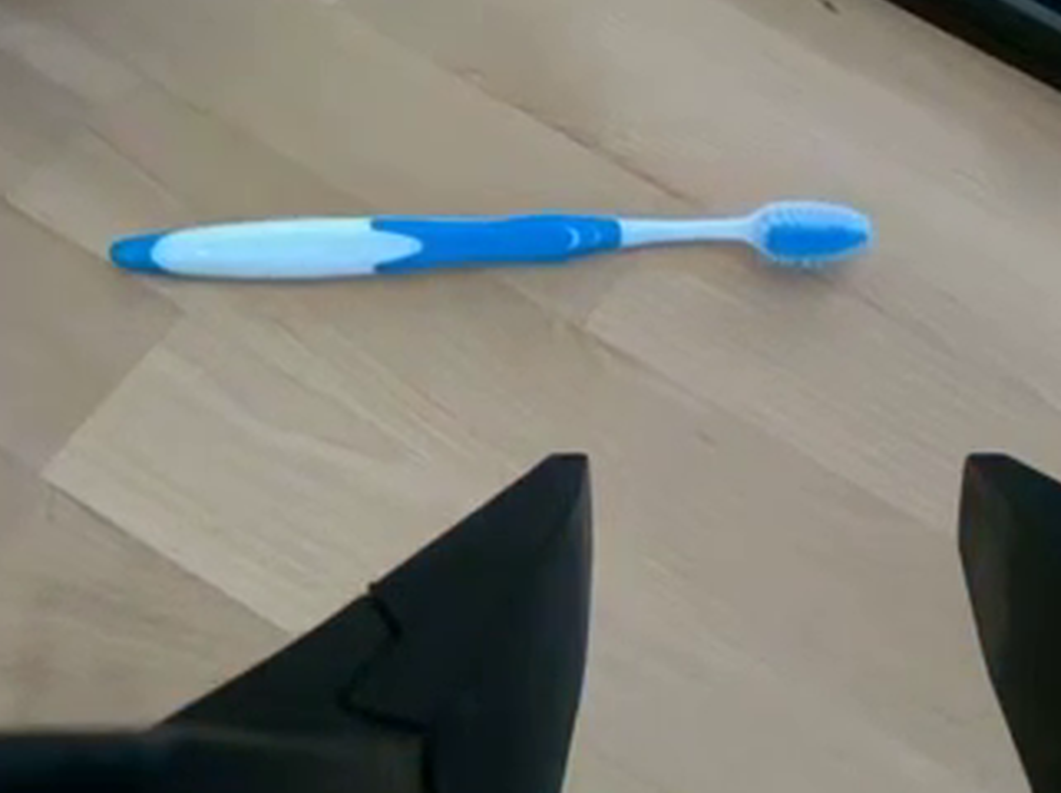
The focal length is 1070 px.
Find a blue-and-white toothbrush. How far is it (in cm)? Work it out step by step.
Position in the image: (477, 239)
Endpoints: (110, 253), (870, 232)
Size in pixels = √((870 - 110)² + (253 - 232)²) = 760 px
Real size ≈ 18.0 cm
Distance from the camera = focal length · real size / size in pixels = 1070 · 18.0 / 760 = 25.3 cm
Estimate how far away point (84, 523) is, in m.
0.223
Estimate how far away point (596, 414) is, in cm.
25.2
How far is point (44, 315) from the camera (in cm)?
24.1
